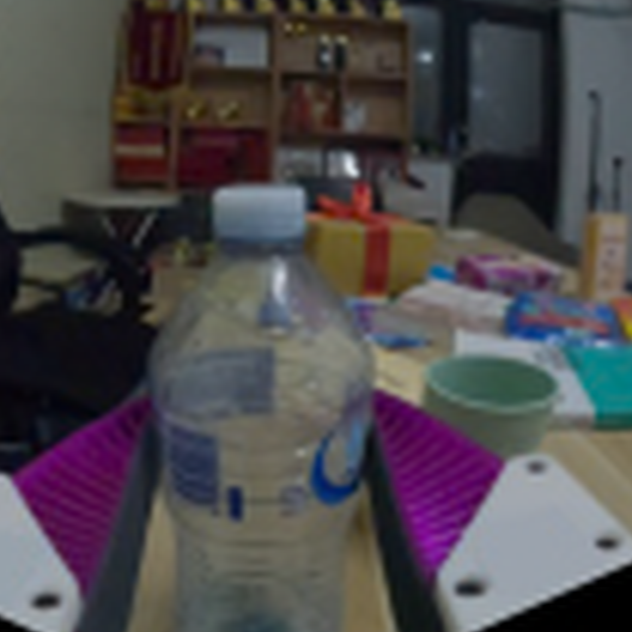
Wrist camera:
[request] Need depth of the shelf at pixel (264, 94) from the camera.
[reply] Around 313.9 cm
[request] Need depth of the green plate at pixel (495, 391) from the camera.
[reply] Around 32.2 cm
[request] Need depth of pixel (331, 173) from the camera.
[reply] Around 330.2 cm
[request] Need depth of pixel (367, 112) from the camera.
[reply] Around 321.2 cm
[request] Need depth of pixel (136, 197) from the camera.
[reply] Around 272.4 cm
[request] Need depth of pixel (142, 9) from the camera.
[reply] Around 283.8 cm
